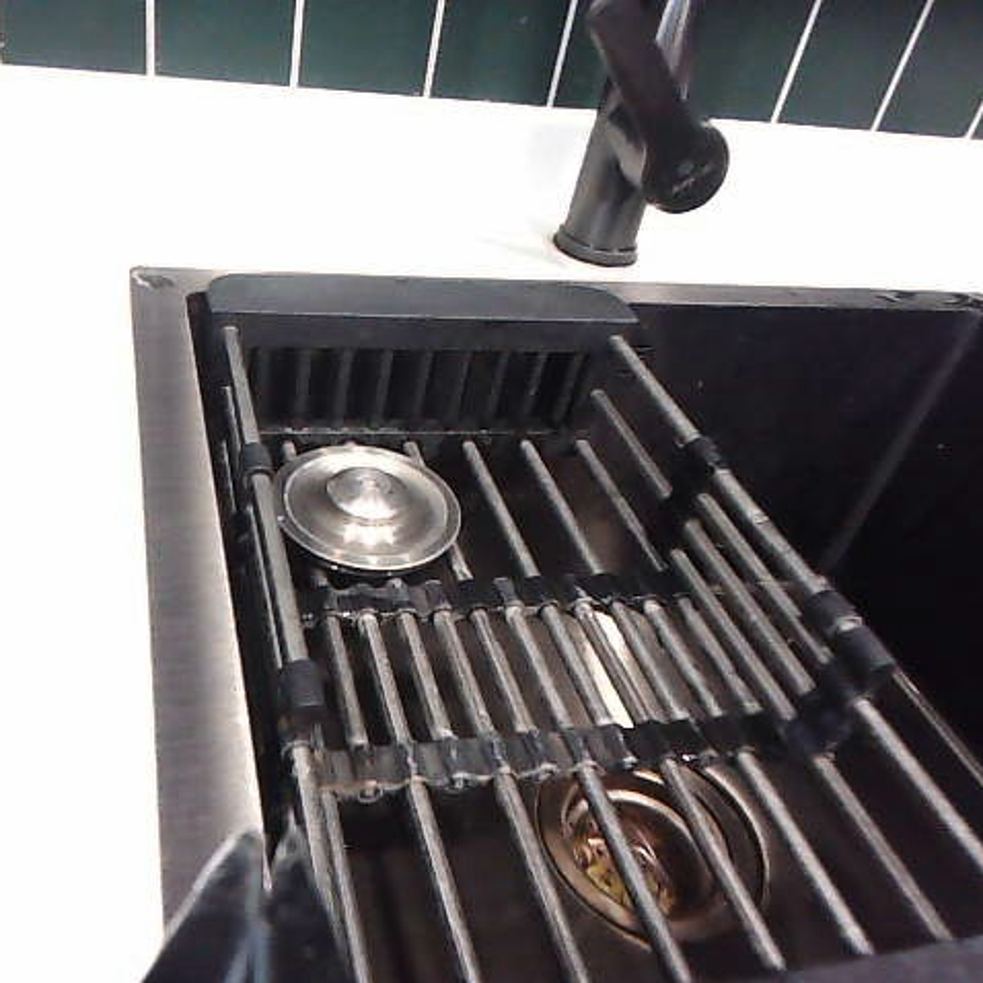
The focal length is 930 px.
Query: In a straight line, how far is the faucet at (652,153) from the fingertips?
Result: 0.417 m
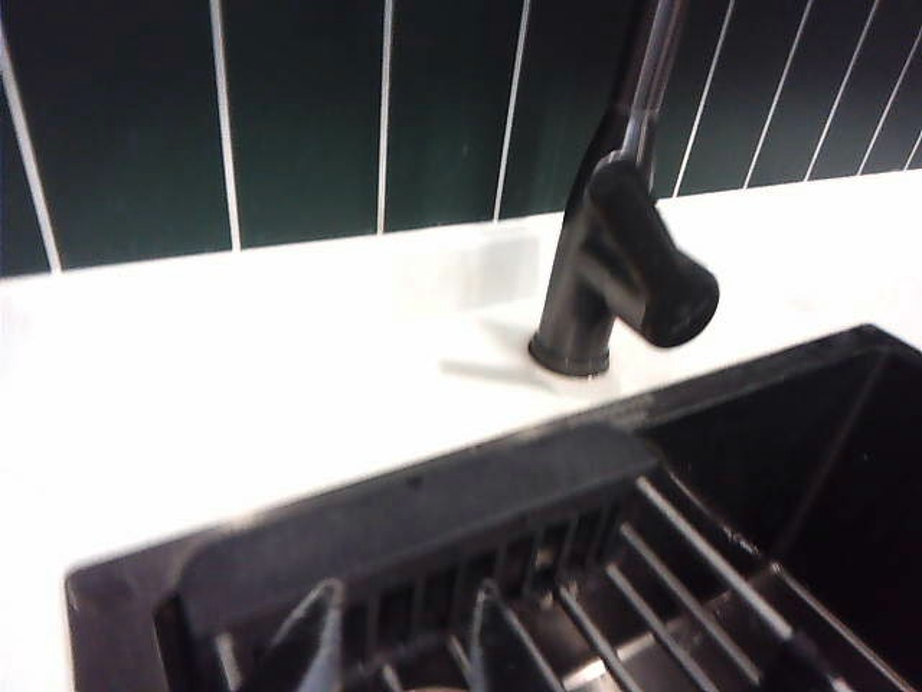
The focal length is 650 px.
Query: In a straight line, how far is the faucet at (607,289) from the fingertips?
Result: 0.244 m
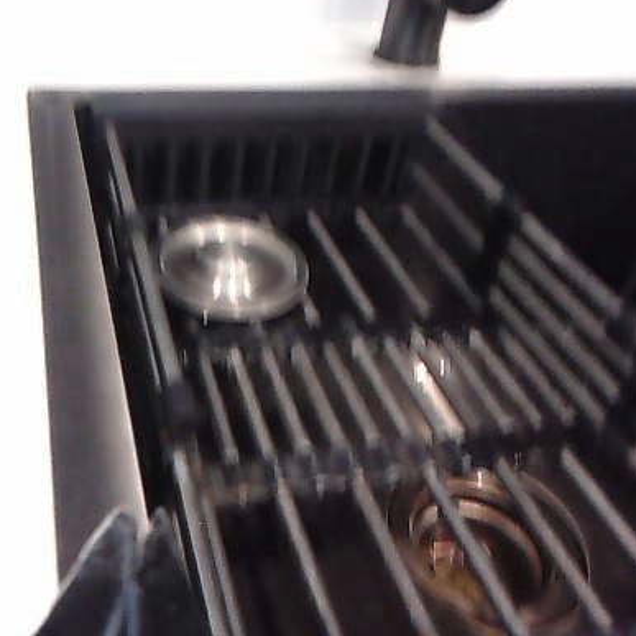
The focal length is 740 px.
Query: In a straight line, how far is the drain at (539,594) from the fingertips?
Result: 0.243 m
